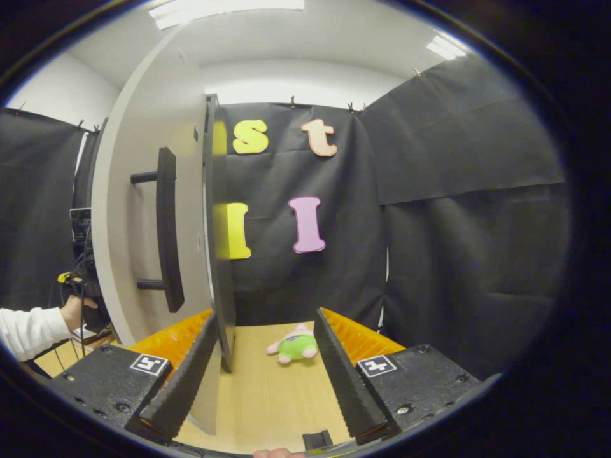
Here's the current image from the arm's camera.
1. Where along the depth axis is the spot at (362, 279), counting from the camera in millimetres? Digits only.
1047
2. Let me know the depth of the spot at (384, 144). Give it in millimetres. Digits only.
946
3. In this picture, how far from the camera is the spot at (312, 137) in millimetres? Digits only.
1001
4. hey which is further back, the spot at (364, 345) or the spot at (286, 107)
spot at (286, 107)
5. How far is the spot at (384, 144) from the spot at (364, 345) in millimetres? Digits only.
1108
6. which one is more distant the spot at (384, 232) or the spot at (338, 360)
spot at (384, 232)
